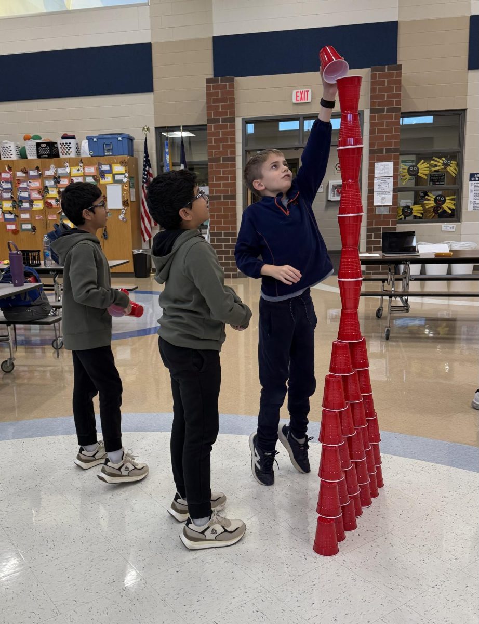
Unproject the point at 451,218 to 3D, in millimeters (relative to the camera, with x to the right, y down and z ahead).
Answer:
(3601, -1586, 8828)

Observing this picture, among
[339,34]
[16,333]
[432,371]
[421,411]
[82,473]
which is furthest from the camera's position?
[339,34]

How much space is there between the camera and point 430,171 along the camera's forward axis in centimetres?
883

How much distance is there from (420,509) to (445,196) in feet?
25.7

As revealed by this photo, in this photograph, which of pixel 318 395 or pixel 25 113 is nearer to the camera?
pixel 318 395

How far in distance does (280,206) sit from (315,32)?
7881 millimetres

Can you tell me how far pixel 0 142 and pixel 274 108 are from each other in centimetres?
514

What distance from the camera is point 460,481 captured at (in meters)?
2.25

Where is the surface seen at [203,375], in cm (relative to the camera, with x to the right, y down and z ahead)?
(-12, 22, 176)

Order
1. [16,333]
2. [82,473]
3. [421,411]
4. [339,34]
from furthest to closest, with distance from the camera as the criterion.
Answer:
[339,34] > [16,333] > [421,411] > [82,473]

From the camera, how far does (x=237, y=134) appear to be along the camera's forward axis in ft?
29.8

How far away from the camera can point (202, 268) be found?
1675 mm

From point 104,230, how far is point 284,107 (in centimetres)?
381

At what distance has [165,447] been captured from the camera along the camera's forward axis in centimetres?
264

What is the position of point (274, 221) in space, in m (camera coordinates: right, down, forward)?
(0.14, -0.36, 2.06)

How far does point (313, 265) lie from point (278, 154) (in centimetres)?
47

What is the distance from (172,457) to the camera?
6.47 ft

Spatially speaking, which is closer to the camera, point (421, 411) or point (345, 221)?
point (345, 221)

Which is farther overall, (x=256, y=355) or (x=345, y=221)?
(x=256, y=355)

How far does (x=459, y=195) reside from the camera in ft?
28.6

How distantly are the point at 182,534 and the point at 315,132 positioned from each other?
159 centimetres

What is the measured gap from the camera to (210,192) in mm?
9352

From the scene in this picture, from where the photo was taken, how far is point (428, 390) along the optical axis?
3.48 metres
